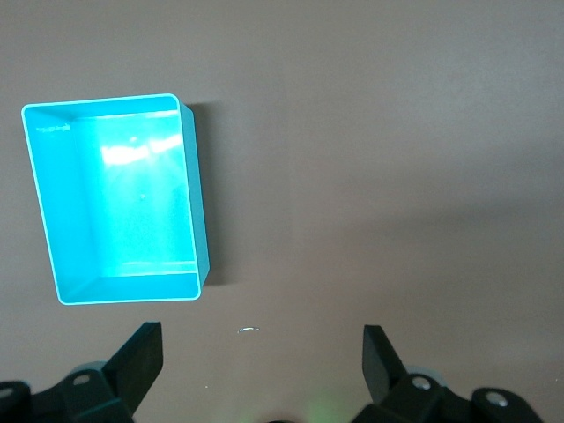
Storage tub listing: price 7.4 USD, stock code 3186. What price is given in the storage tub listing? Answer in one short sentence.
The listed price is 7.4 USD.
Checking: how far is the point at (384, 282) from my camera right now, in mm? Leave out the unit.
644
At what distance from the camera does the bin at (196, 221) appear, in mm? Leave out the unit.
575
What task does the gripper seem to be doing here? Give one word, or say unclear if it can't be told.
Unclear
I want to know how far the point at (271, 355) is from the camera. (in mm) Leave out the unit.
678
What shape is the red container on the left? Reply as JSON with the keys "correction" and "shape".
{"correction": "The container is bright blue, not red", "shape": "rectangular"}
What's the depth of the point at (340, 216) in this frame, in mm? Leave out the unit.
624
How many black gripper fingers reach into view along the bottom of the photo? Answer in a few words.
Two gripper fingers
